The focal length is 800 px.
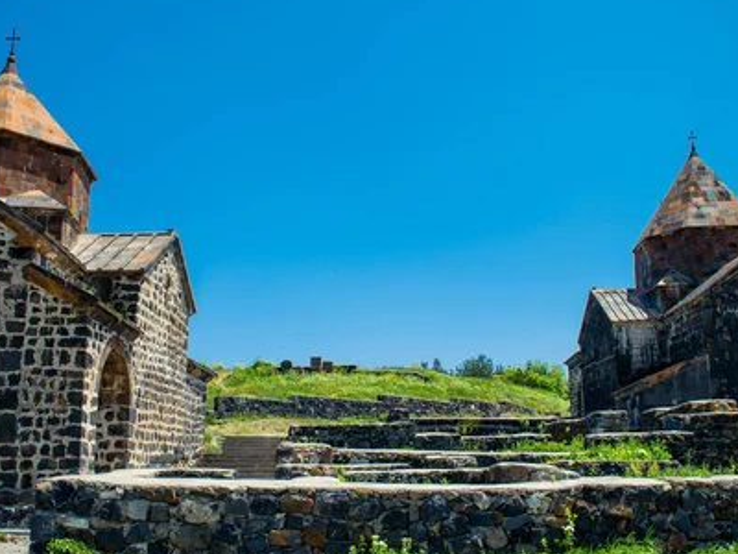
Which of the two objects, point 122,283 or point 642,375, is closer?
point 122,283

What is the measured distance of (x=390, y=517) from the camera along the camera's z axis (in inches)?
243

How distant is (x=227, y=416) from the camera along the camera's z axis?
3006cm

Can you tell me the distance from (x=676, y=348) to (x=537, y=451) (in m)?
11.0

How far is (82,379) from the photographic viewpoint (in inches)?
476

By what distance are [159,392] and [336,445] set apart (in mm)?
4003

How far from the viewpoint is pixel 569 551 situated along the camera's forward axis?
246 inches

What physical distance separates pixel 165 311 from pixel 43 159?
4.19 metres

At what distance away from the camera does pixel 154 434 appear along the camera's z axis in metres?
15.7

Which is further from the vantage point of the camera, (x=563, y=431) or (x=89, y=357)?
(x=563, y=431)

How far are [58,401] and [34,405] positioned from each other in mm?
364

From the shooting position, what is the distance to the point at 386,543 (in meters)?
6.10

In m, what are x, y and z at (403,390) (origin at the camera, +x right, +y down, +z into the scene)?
(1.57, 5.31, 37.48)

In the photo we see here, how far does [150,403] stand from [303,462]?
19.2 feet

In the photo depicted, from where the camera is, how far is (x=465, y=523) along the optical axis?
20.5ft

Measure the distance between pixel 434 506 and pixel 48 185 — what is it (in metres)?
13.5

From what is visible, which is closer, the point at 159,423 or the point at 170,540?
the point at 170,540

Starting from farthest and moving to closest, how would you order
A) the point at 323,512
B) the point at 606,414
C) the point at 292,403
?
the point at 292,403 > the point at 606,414 > the point at 323,512

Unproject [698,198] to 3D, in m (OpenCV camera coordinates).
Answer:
(10.14, -2.41, 25.38)

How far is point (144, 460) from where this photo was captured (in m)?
15.2

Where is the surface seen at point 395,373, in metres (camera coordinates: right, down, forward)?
(1.35, 4.98, 41.17)

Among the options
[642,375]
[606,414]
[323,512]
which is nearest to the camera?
[323,512]

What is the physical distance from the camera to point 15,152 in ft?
53.9
